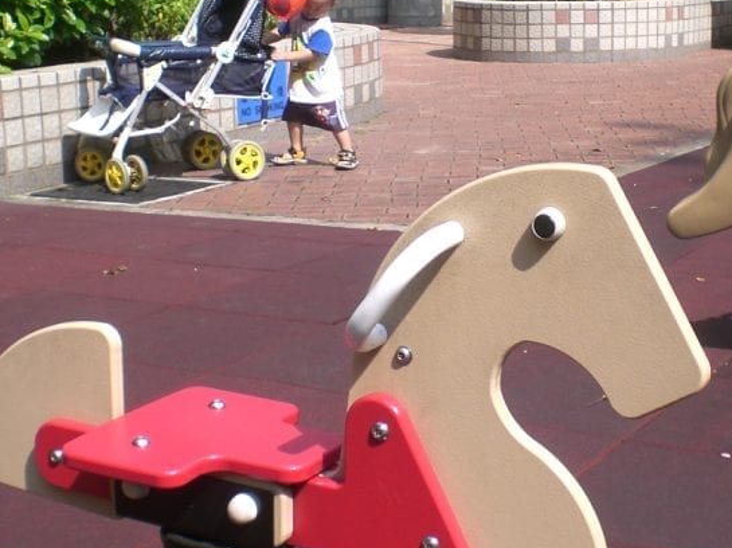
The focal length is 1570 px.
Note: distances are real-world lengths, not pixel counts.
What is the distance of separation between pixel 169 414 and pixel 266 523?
0.38 metres

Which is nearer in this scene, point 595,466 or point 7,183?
point 595,466

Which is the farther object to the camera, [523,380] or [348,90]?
[348,90]

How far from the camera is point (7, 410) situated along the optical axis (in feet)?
11.7

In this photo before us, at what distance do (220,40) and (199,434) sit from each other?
728cm

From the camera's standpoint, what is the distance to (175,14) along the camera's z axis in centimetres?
1132

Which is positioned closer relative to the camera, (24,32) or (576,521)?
(576,521)

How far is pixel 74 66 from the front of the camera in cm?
1022

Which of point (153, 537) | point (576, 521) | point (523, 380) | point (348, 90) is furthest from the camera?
point (348, 90)

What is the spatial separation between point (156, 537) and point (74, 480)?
1.13 m

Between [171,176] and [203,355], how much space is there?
4.39m

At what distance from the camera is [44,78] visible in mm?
9921

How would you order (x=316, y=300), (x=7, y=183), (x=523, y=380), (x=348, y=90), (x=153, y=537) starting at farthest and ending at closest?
(x=348, y=90), (x=7, y=183), (x=316, y=300), (x=523, y=380), (x=153, y=537)

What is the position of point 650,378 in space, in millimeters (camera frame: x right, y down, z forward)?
(523, 191, 2864)

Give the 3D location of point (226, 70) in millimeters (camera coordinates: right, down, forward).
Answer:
(-870, -1270, 10023)

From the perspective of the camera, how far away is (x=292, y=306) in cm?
702

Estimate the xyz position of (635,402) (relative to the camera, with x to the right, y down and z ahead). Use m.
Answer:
(0.50, 0.24, 2.88)

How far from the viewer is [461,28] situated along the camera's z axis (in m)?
18.2

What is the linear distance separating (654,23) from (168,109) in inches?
333

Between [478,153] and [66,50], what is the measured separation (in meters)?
2.91

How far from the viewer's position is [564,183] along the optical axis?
2.90 m

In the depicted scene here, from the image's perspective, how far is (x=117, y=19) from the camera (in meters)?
11.3

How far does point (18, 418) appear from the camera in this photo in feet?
11.6
